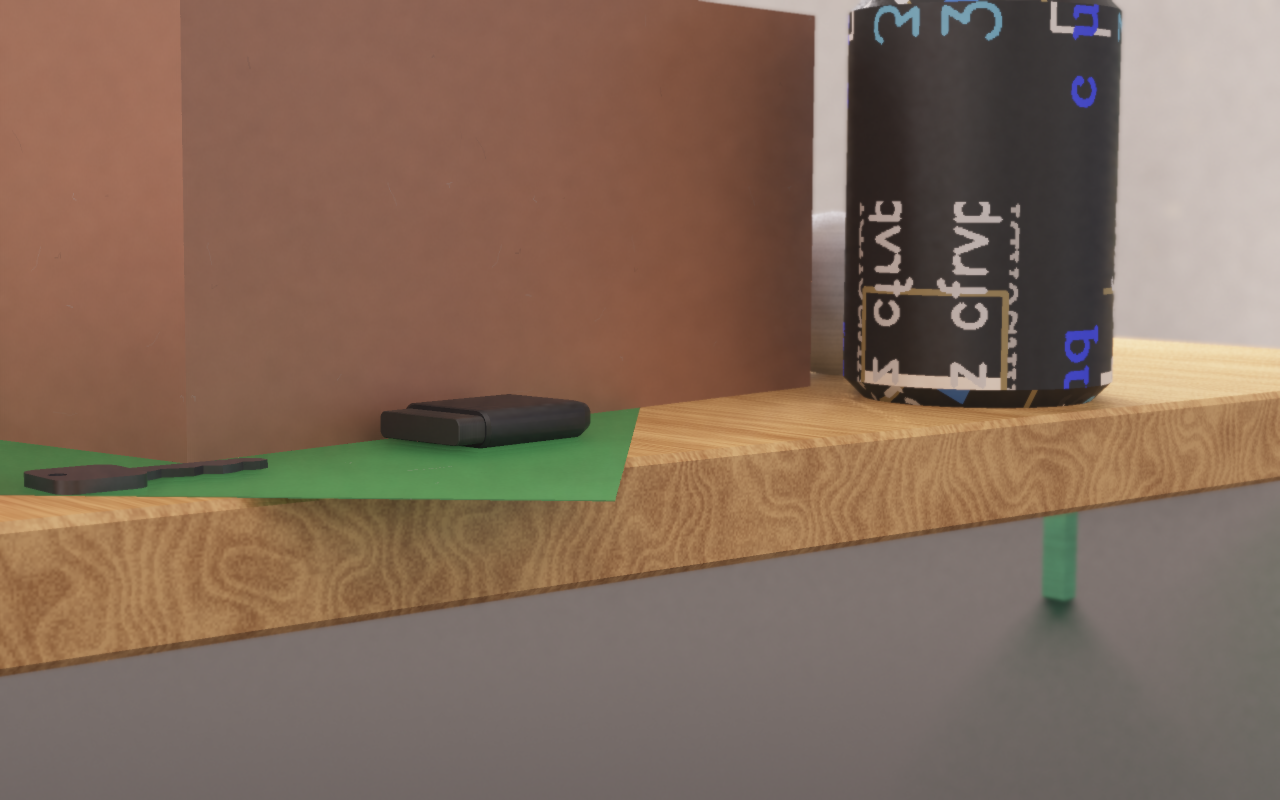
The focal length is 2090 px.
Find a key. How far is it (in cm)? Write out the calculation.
Location: (126, 476)
Edges: (24, 484), (267, 464)
Apparent size = √((267 − 24)² + (484 − 464)²) = 244 px
Actual size ≈ 5.4 cm
Distance from the camera = focal length × actual size / apparent size = 2090 × 5.4 / 244 = 46.3 cm
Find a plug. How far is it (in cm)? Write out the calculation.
Location: (487, 421)
Edges: (381, 431), (589, 412)
Apparent size = √((589 − 381)² + (431 − 412)²) = 209 px
Actual size ≈ 5.3 cm
Distance from the camera = focal length × actual size / apparent size = 2090 × 5.3 / 209 = 53.0 cm
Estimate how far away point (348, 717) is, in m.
2.89
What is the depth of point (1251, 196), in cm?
542.2
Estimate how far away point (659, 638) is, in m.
3.42
